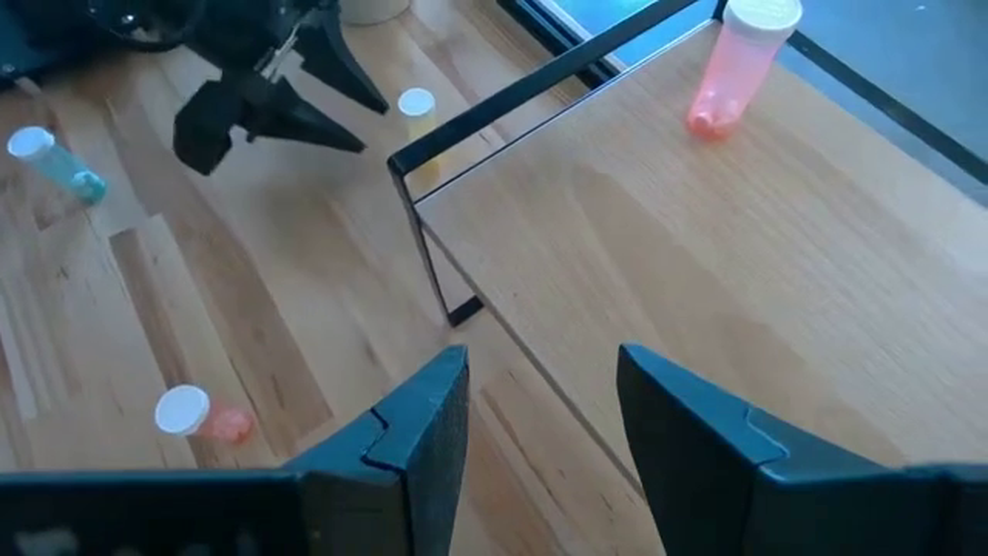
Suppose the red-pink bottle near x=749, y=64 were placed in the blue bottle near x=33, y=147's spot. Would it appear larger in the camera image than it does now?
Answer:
no
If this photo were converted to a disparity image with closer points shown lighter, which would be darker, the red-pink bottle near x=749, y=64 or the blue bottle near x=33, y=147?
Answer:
the blue bottle
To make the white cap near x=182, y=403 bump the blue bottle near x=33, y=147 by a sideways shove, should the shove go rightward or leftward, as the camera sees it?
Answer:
leftward
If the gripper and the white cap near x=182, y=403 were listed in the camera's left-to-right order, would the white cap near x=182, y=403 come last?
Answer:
no
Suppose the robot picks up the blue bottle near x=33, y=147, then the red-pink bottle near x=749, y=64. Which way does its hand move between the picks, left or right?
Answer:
right
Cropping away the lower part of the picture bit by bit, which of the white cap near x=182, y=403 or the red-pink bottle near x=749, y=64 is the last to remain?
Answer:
the red-pink bottle
